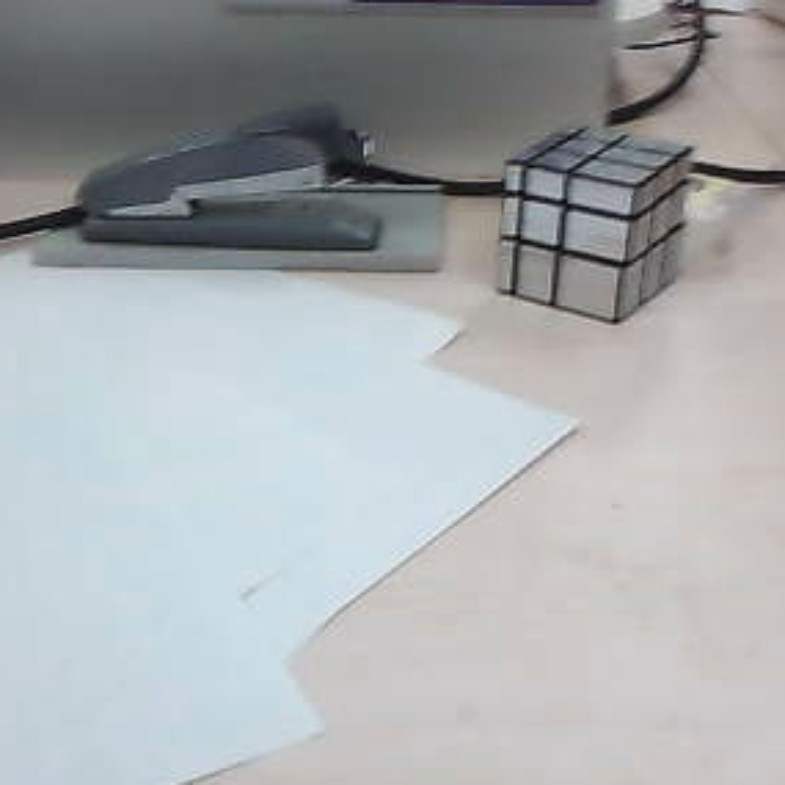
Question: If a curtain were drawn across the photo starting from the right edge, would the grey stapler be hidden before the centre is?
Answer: no

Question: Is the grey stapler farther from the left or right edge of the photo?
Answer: right

